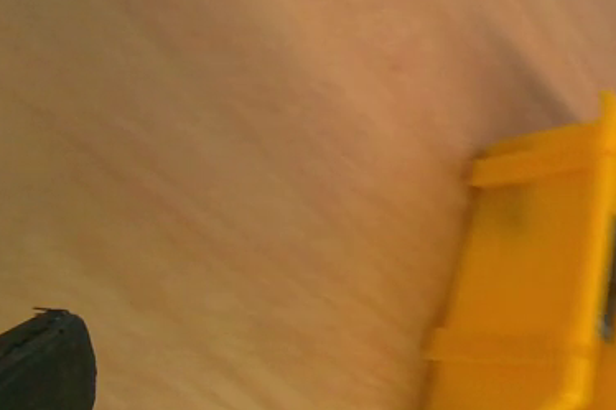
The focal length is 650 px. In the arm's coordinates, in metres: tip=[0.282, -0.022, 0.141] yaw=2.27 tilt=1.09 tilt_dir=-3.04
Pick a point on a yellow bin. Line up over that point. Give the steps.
Yellow bin: pixel (560, 392)
Spot straight below the gripper: (52, 356)
Gap right in the image ≈ 0.147 m
Gap up in the image ≈ -0.007 m
Image right, in the arm's axes = (cos(yaw), sin(yaw)) = (cos(2.27), sin(2.27)) = (-0.644, 0.765)
Image up, in the arm's axes = (-sin(yaw), cos(yaw)) = (-0.765, -0.644)
Move = gap right × image right + gap up × image up = 0.147 × (-0.644, 0.765) + (-0.007) × (-0.765, -0.644) = (-0.089, 0.117) m
New position = tip + move = (0.282, -0.022) + (-0.089, 0.117) = (0.193, 0.095) m
Distance to move = √((-0.089)² + 0.117²) = 0.147 m
Lined up before the move (within 0.02 m)? 0.147 ≥ 0.02, so no
